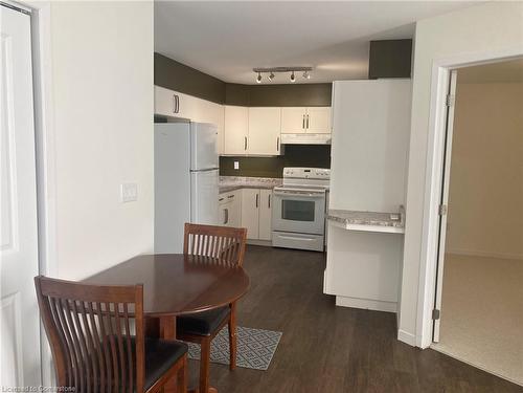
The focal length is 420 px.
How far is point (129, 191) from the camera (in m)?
2.576
